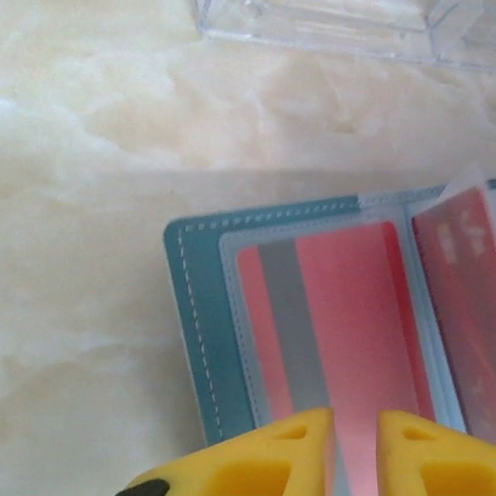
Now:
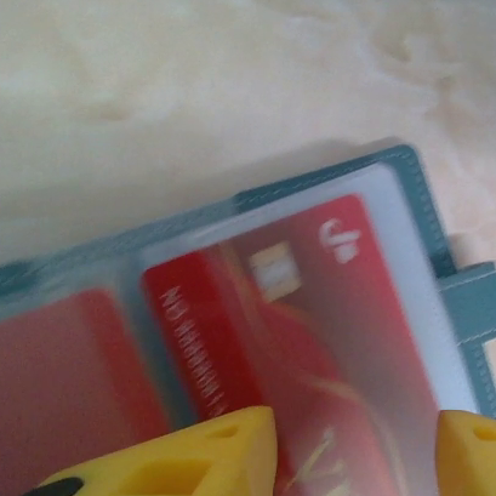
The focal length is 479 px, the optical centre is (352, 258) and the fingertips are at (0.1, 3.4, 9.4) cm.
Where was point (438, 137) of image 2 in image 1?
out of view
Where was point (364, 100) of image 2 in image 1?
[480, 138]
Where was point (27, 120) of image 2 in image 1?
[310, 126]
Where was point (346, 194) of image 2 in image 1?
[479, 190]
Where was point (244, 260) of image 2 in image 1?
[434, 228]
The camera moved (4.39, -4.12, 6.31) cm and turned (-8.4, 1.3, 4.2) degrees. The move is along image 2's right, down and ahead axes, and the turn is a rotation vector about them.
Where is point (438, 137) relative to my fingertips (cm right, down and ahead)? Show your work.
Match in image 1: out of view, so can't triangulate
Estimated depth ≈ 15.3 cm
Right of the camera = (x − centre x) × depth / focal length = (438 − 352) × 15.3 / 479 = 2.7 cm
Down from the camera = (y − centre y) × depth / focal length = (137 − 258) × 15.3 / 479 = -3.9 cm
Offset = (right, down, depth) − fingertips = (2.7, -3.9, 15.3) − (0.1, 3.4, 9.4) = (2.6, -7.3, 5.9) cm
Would the fingertips close on that exact spot? no
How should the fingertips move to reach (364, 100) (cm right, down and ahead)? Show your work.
Match in image 1: (480, 138)
Lens distortion: small
Without the rotation = (480, 138) rotated by (8.4, -1.3, -4.2) degrees = (462, 52)
Shift in x = 462 − 364 = 98 px
Pixels from centre = 462 − 352 = 110 px
Depth = (focal length × move right − pixels from centre × move ahead) / shift = (479 × 4.39 − 110 × 6.31) / 98 = (2102.81 − 694.1) / 98 = 1408.71 / 98 = 14.4 cm
Right of the camera = (x − centre x) × depth / focal length = (364 − 352) × 14.4 / 479 = 0.4 cm
Down from the camera = (y − centre y) × depth / focal length = (100 − 258) × 14.4 / 479 = -4.7 cm
Offset = (right, down, depth) − fingertips = (0.4, -4.7, 14.4) − (0.1, 3.4, 9.4) = (0.3, -8.1, 5.0) cm
Would the fingertips close on that exact spot? no
